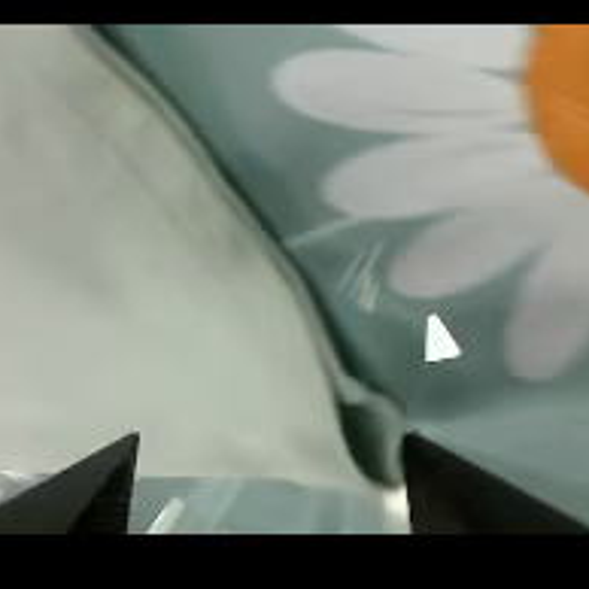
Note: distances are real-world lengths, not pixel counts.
Q: distance between point (204, 132) and point (323, 56)? Reply in plain English.
=> Just about 0.034 metres.
Now find how far point (493, 171) is from point (478, 514). Reply in plain English.
=> Around 0.071 metres, point to point.
Which of point (323, 56) and point (204, 132) is at the greater distance from the camera? Reply in plain English.
=> Point (204, 132) is the more distant one.
So how far away from us is point (286, 174) in this picture? Reply in plain English.
=> Maybe 0.149 metres.
Length of the straight line joining point (68, 508) and point (456, 195)? Reply in plain English.
=> 0.100 metres
Estimate depth: point (493, 171). Reply in plain English.
=> The depth is 0.129 metres.
